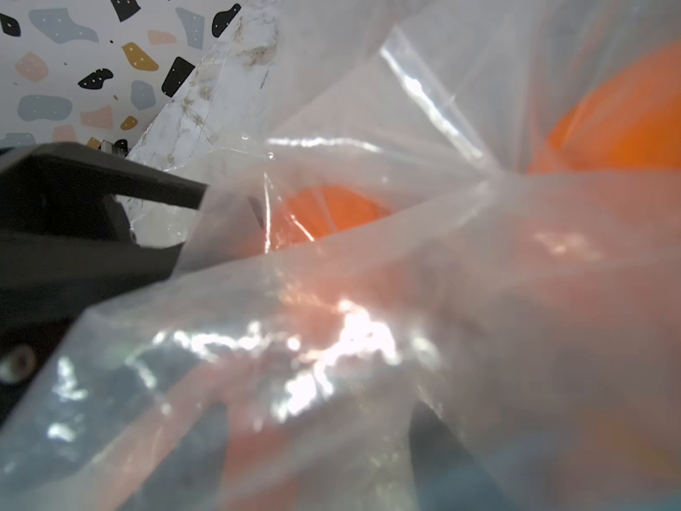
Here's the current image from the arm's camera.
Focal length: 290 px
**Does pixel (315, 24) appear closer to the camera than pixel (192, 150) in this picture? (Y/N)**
Y

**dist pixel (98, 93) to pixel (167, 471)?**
Approximately 19.9 inches

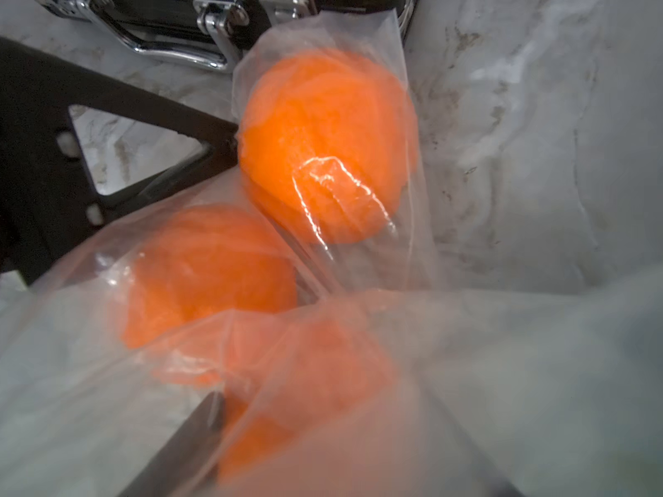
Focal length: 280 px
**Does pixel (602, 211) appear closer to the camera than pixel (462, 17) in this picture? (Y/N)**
Y

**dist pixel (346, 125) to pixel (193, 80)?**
Approximately 6.1 inches

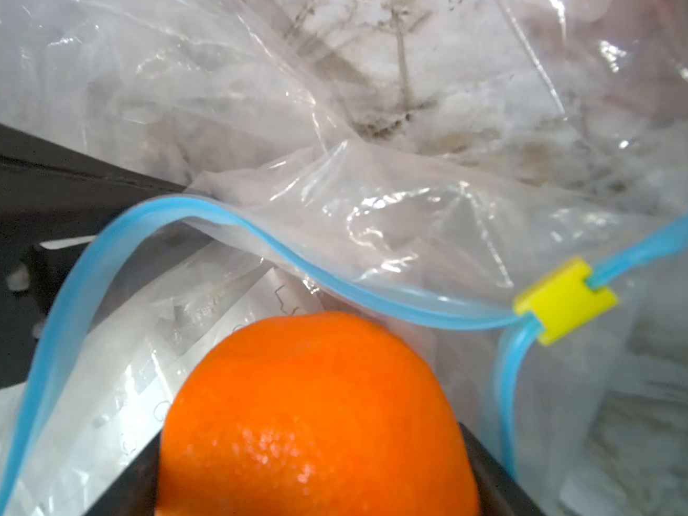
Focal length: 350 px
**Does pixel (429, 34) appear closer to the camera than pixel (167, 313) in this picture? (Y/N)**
Y

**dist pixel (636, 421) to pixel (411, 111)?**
Approximately 4.4 inches

